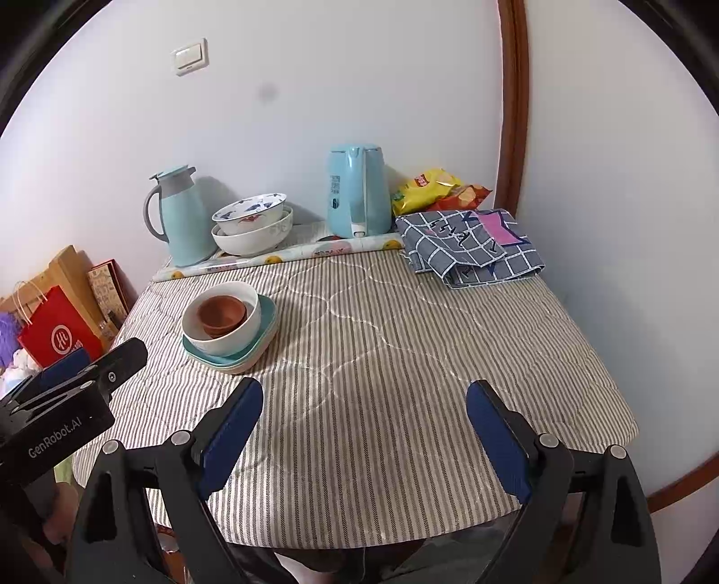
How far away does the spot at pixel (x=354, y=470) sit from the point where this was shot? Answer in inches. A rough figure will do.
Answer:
10
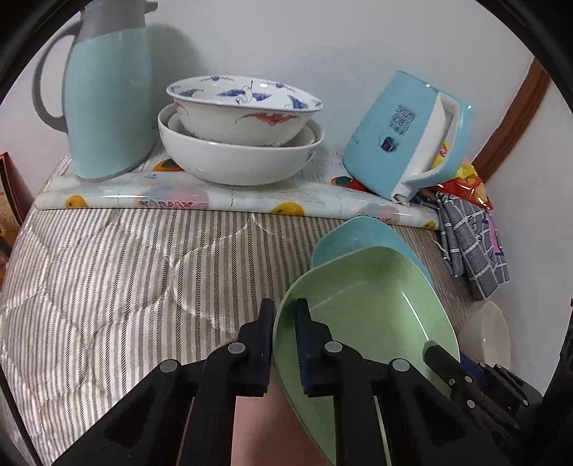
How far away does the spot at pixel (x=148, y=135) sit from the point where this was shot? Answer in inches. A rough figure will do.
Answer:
9
